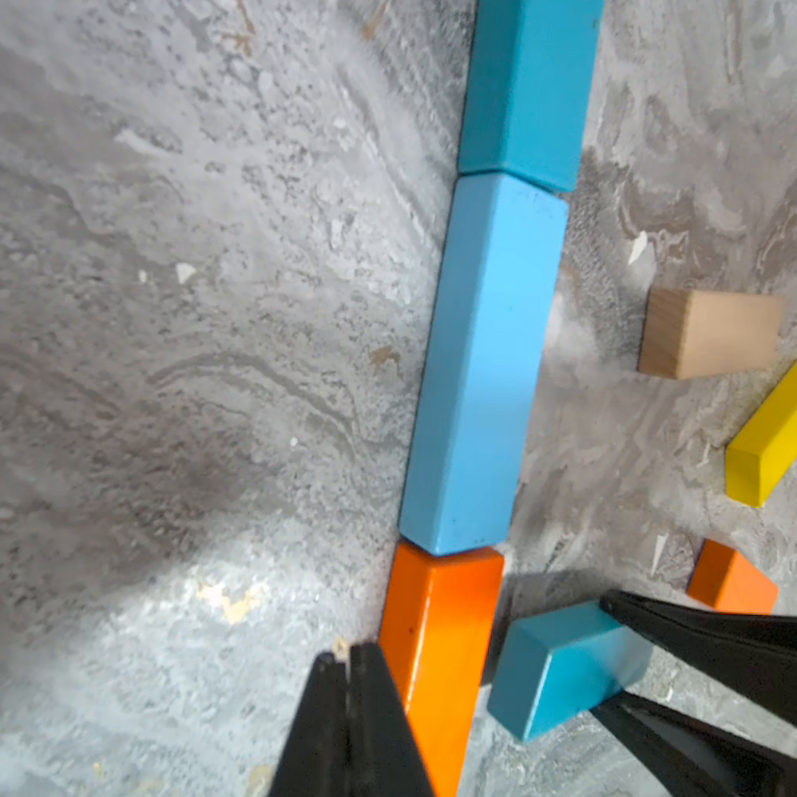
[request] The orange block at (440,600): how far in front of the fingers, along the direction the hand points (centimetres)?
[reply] 3 cm
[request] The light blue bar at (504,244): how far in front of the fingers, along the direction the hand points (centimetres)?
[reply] 6 cm
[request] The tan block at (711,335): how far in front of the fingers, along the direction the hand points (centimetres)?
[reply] 12 cm
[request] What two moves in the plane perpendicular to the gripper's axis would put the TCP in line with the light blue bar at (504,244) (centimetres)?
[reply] right: 4 cm, up: 5 cm
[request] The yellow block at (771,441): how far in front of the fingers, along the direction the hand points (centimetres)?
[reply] 15 cm
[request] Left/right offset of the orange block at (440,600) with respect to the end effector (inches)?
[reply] right: 1 in
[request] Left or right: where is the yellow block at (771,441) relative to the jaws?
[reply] right
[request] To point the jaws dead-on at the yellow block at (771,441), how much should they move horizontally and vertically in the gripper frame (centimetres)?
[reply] right: 20 cm, down: 6 cm
